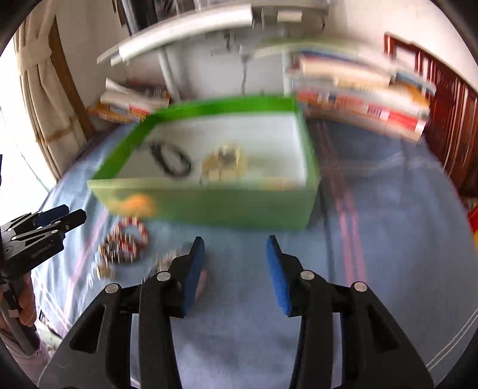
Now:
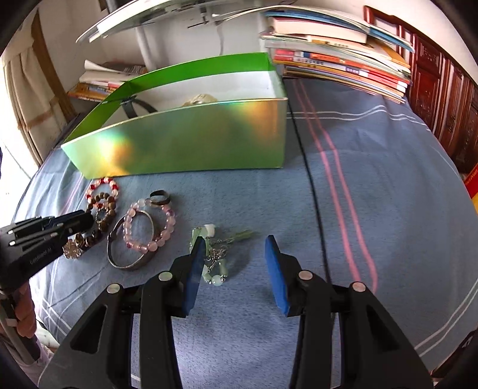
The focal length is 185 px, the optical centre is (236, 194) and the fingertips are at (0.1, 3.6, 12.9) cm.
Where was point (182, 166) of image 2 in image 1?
[212, 221]
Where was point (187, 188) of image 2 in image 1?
[218, 246]
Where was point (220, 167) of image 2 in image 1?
[249, 228]
